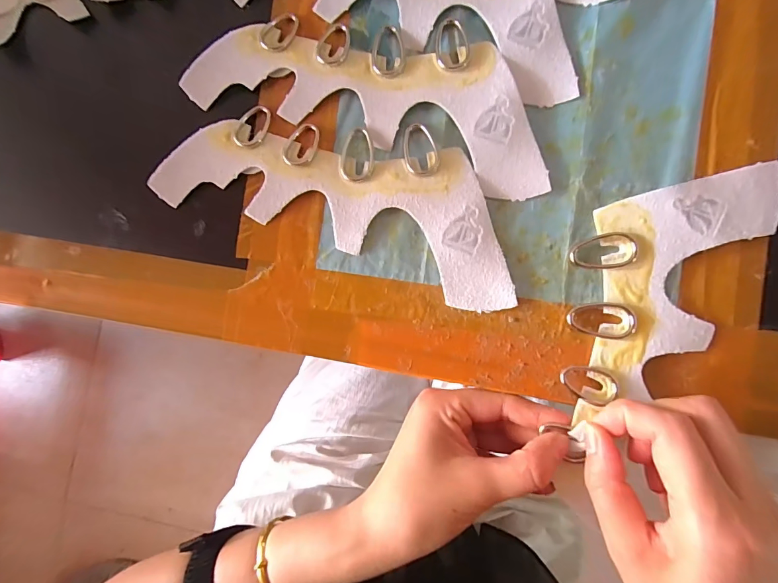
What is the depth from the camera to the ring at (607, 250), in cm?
21.4
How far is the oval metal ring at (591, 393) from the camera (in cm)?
20.9
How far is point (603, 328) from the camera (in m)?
0.210
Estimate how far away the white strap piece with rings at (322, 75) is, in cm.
22.9
